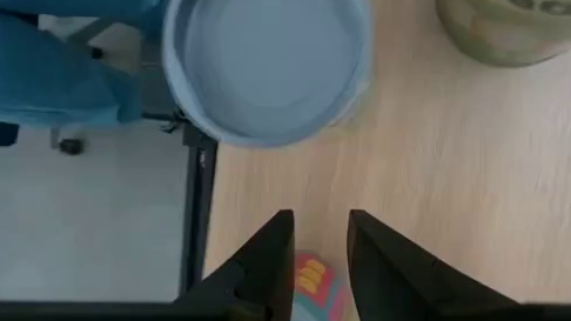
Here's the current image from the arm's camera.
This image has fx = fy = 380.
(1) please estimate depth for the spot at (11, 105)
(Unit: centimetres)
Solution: 63.0 cm
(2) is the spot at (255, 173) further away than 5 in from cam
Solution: yes
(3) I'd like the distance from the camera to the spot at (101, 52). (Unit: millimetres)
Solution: 1174 mm
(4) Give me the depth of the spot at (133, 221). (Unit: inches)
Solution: 48.5 in
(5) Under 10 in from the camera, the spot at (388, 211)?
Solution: yes
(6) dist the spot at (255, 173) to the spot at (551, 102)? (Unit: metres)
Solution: 0.143 m
